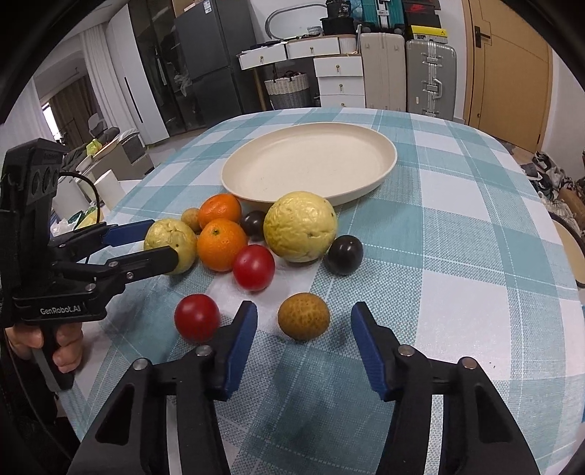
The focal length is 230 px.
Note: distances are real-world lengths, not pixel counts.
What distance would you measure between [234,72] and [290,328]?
2.171 meters

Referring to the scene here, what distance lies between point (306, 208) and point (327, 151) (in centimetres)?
17.9

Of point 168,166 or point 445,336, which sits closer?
point 445,336

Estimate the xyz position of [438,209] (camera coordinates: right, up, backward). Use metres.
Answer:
(0.132, 0.042, -0.187)

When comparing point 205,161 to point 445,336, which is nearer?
point 445,336

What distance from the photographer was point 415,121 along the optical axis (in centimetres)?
35.3

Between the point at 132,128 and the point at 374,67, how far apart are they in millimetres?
1908

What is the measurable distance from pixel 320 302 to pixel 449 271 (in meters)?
0.104

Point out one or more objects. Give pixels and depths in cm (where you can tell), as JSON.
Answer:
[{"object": "empty cream plate", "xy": [388, 161]}, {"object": "small brown fruit", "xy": [304, 316], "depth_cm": 11.4}, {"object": "yellow-green guava", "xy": [168, 238], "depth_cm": 15.5}]

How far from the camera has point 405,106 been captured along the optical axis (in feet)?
4.205

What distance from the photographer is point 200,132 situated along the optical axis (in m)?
2.188

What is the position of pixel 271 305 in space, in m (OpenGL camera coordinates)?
(-0.022, -0.036, -0.151)

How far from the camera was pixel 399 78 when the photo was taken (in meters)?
1.125

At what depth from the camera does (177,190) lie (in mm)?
296

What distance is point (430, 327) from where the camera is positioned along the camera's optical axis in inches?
4.75

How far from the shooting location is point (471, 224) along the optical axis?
168mm

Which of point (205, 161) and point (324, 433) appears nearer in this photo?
point (324, 433)

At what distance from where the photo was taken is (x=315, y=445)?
8.7 cm
